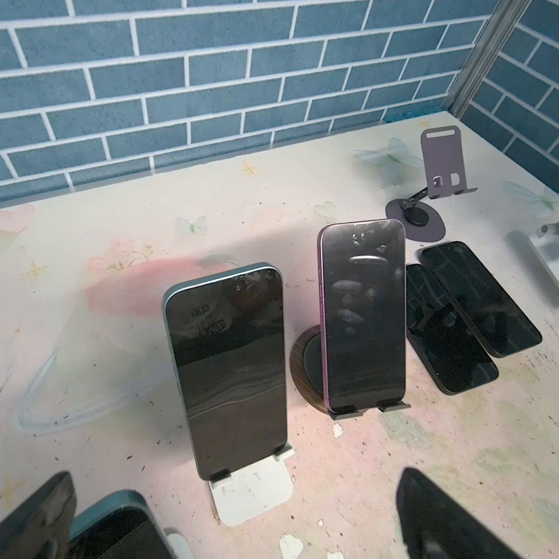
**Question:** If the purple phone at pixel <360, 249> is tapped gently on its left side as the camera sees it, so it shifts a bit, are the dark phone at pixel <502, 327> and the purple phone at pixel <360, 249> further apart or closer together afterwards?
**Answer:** closer together

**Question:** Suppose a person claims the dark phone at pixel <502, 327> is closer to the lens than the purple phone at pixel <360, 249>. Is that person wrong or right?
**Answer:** wrong

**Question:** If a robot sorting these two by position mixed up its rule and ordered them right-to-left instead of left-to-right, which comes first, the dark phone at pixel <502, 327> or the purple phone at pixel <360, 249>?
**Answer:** the dark phone

